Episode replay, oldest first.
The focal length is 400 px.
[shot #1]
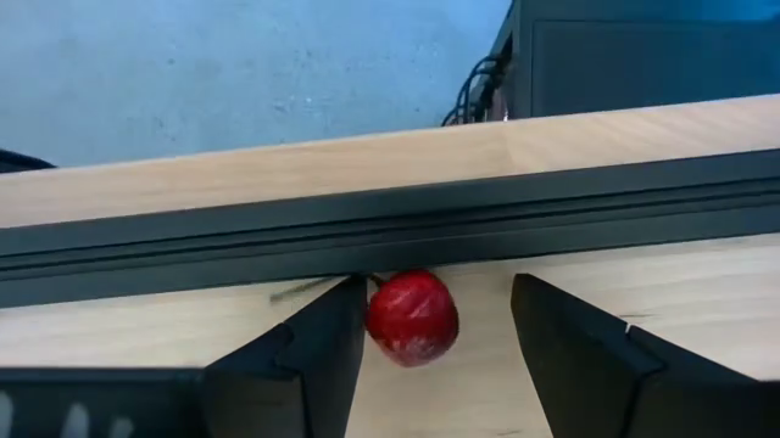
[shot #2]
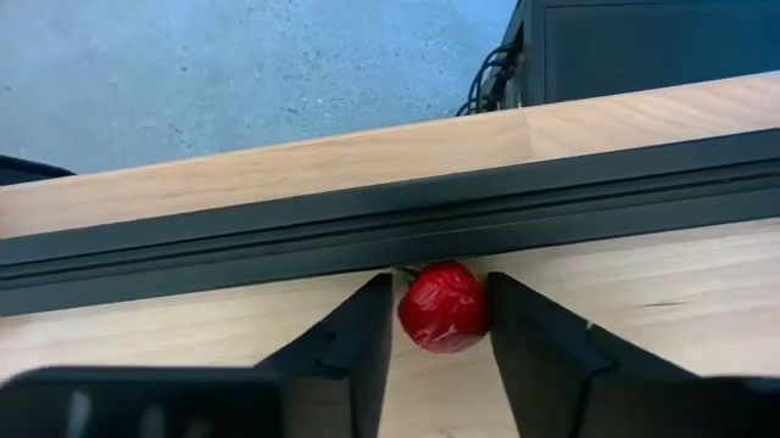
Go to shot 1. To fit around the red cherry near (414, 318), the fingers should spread 2.3cm.
